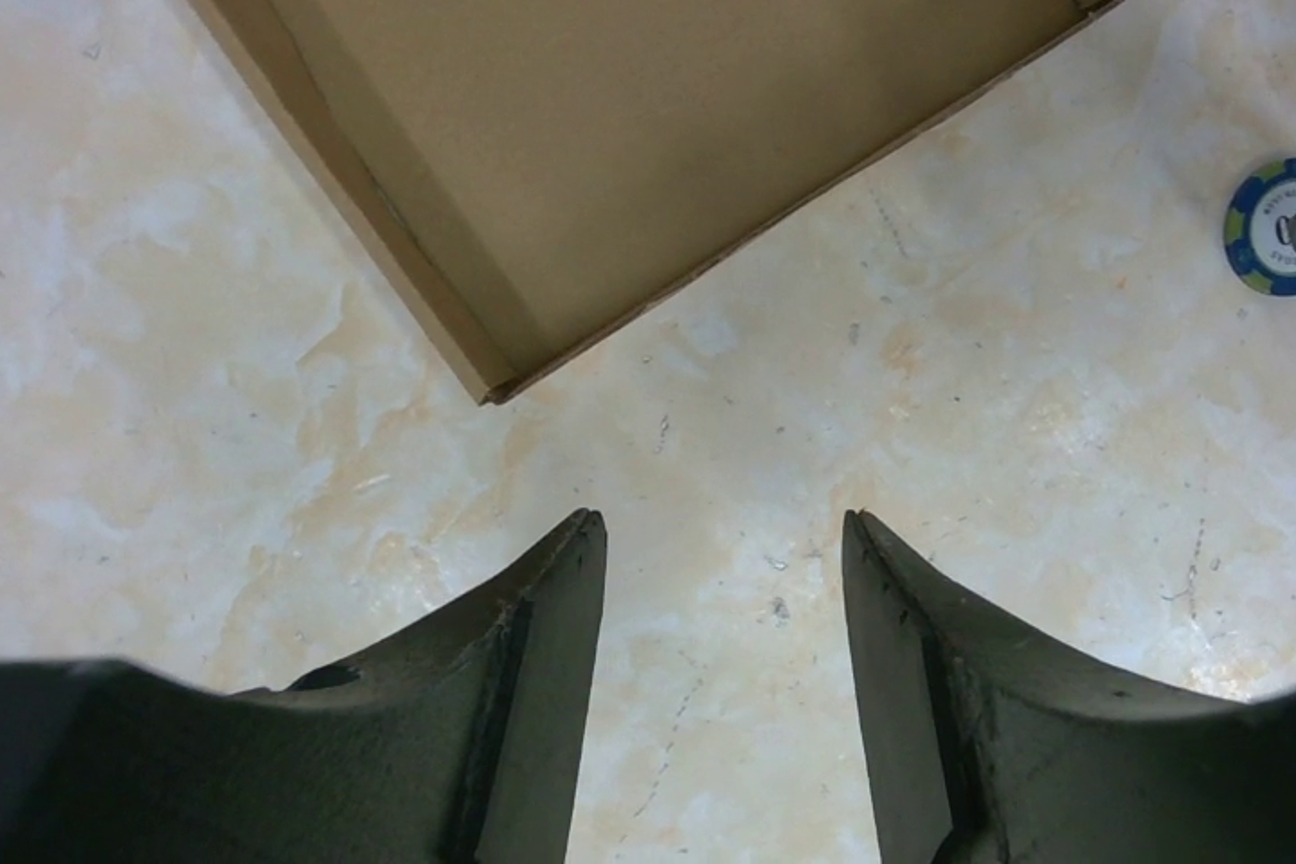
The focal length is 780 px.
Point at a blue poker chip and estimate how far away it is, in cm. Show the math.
Location: (1295, 180)
Opposite edges: (1272, 293), (1291, 159)
Apparent size = √((1291 - 1272)² + (293 - 159)²) = 135 px
True size ≈ 3.9 cm
Depth = focal length · true size / apparent size = 780 · 3.9 / 135 = 22.5 cm
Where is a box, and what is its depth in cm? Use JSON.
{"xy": [553, 144], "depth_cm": 20.9}
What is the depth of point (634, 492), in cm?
22.6
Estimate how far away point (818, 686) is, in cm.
23.8
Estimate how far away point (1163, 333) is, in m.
0.231
